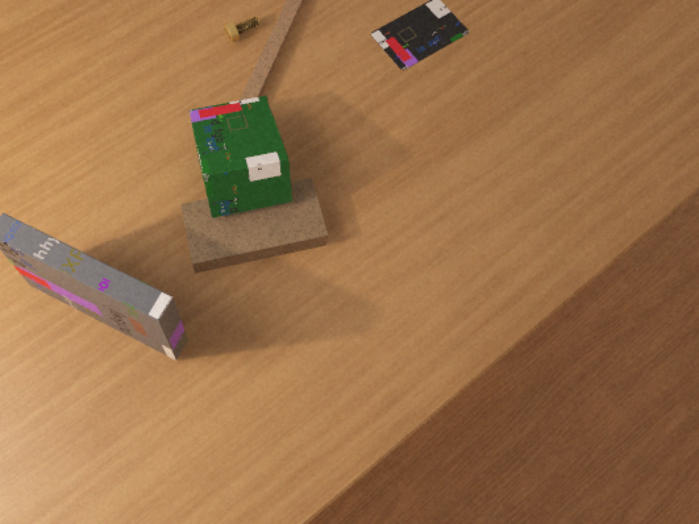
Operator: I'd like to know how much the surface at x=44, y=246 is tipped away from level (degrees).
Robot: 0
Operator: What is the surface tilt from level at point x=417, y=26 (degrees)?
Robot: 0
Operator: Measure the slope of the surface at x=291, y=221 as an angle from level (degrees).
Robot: 0
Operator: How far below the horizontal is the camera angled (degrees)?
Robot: 68
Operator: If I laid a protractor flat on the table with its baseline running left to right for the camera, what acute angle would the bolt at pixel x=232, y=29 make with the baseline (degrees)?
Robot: 31
